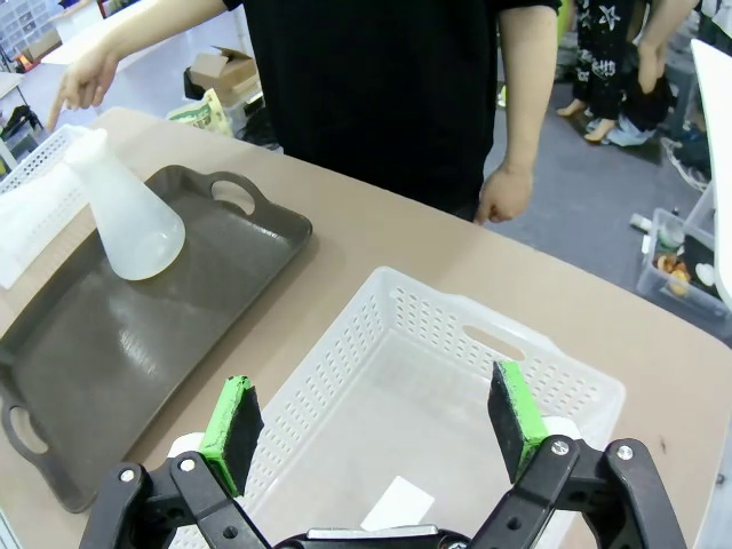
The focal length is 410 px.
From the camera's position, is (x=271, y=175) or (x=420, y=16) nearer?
(x=420, y=16)

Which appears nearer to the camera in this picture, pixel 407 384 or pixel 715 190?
pixel 407 384

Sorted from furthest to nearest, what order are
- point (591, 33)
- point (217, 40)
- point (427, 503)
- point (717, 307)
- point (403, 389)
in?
1. point (217, 40)
2. point (591, 33)
3. point (717, 307)
4. point (403, 389)
5. point (427, 503)

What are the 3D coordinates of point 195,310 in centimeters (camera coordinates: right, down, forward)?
(-18.1, 2.6, 41.0)

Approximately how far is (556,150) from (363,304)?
2.002 meters

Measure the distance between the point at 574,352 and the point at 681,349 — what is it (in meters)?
0.129

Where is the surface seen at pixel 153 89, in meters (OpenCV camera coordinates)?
(-1.664, -1.526, 2.678)

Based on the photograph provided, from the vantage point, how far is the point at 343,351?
12.84 inches

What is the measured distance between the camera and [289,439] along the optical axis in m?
0.309

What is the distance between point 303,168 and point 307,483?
38.9cm

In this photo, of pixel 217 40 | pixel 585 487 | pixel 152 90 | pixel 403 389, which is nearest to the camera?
pixel 585 487

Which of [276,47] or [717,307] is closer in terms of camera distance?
[276,47]

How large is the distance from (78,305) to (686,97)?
109.72 inches

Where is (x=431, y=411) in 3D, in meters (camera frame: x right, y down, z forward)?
(0.054, 0.106, 0.335)

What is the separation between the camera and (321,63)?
0.457m

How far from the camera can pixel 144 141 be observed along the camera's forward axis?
0.635 m

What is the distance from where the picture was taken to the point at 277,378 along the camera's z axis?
36.5 cm

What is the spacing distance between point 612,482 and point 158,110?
308.0cm

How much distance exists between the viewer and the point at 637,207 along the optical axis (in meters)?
1.668

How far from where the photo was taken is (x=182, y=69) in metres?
2.828

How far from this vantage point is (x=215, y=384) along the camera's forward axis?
14.37 inches

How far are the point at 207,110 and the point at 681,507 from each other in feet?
6.895

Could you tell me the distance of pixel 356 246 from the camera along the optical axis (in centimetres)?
44.7
